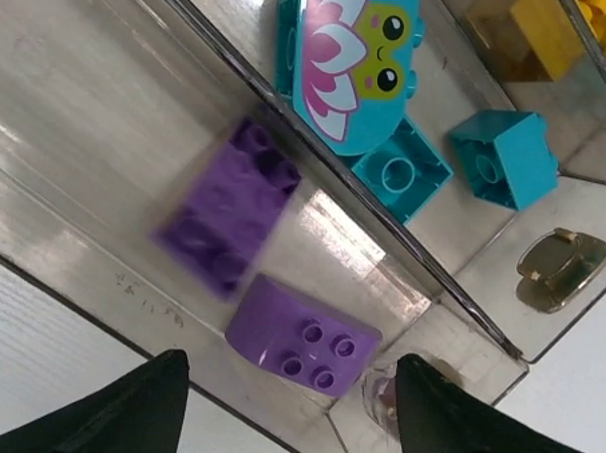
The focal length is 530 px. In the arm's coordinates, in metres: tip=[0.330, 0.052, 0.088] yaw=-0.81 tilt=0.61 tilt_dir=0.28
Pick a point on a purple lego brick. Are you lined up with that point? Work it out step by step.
Purple lego brick: at (281, 329)
Spot straight below the gripper: (241, 289)
Offset right in the picture ≈ 0.012 m
Offset up in the picture ≈ -0.012 m
Picture right, in the arm's axes = (cos(yaw), sin(yaw)) = (cos(-0.81), sin(-0.81)) = (0.689, -0.724)
Picture up, in the arm's axes = (-sin(yaw), cos(yaw)) = (0.724, 0.689)
Move = offset right × picture right + offset up × picture up = 0.012 × (0.689, -0.724) + (-0.012) × (0.724, 0.689) = (0.000, -0.017) m
Goal = tip + move = (0.330, 0.052) + (0.000, -0.017) = (0.330, 0.035) m
Length of the move = √(0.000² + (-0.017)²) = 0.017 m
Lined up (within 0.02 m)? 0.017 < 0.02, so yes
